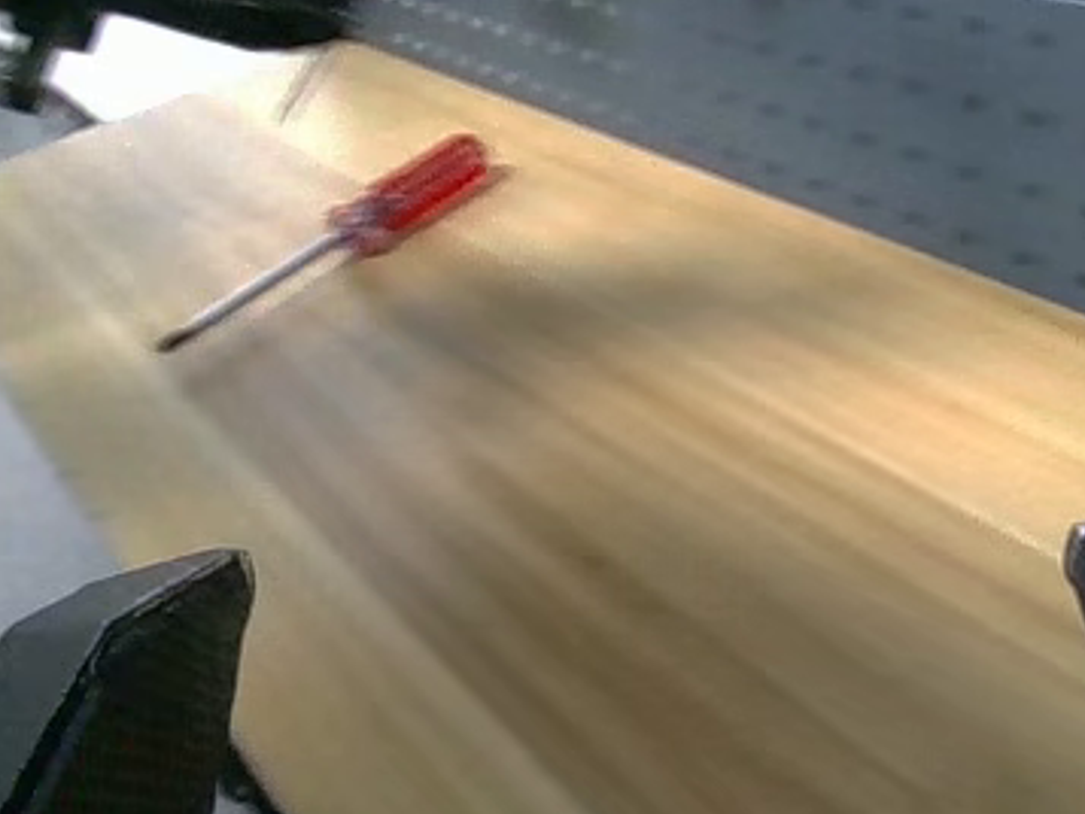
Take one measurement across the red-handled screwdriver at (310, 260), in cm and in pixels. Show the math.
True span ~ 16.7 cm
Edges: (169, 350), (485, 151)
Span in the image = sqrt((485 - 169)**2 + (350 - 151)**2) = 373 px
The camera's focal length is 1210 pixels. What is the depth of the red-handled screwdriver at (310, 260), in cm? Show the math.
Distance = focal length * true span / span in the image = 1210 * 16.7 / 373 = 54.2 cm
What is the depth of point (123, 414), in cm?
46.5
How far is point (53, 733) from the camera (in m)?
0.069
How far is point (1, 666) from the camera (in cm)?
7.6
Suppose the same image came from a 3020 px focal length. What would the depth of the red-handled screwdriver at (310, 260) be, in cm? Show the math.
Distance = focal length * true span / span in the image = 3020 * 16.7 / 373 = 135.2 cm
